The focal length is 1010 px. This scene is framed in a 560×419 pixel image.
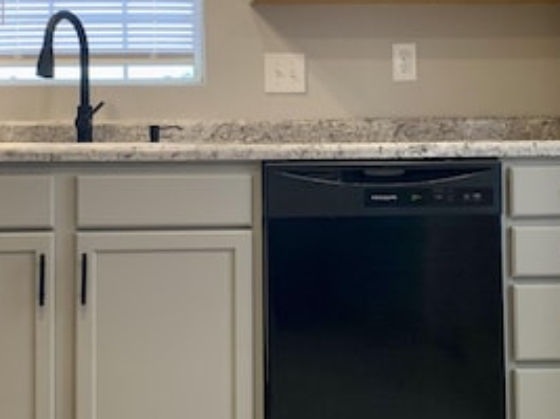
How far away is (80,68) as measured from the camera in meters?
3.01

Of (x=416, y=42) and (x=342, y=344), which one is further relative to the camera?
(x=416, y=42)

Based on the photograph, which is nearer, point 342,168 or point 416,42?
point 342,168

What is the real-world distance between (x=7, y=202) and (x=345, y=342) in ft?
2.94

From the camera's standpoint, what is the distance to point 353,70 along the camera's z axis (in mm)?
3133

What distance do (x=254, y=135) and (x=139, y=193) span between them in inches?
27.3

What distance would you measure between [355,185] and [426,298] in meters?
0.33

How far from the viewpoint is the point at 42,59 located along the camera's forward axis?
9.27 ft

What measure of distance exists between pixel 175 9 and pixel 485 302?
1352 millimetres

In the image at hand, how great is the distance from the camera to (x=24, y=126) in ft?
10.0

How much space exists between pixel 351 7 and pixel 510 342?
1.16m

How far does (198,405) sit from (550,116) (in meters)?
1.47

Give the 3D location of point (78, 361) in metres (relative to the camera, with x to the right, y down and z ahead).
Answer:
(-0.49, 0.37, 2.50)

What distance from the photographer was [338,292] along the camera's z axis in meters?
2.51

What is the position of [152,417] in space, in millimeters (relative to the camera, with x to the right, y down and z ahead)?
(-313, 508, 2520)

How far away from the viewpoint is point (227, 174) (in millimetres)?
2510

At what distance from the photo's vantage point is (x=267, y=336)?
8.27 feet

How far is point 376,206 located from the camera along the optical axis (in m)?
2.51

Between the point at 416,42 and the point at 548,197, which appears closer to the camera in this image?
the point at 548,197

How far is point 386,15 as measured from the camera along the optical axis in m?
3.12

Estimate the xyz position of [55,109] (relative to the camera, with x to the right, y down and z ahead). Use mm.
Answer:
(-687, -306, 3074)
